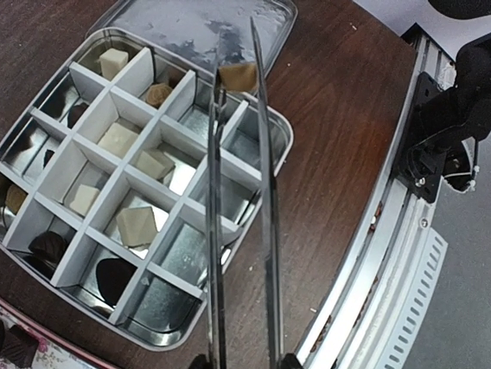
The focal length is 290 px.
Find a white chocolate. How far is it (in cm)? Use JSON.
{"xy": [135, 221], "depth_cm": 19.6}
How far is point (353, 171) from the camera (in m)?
0.28
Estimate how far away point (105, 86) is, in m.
0.18
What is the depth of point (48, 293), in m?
0.19
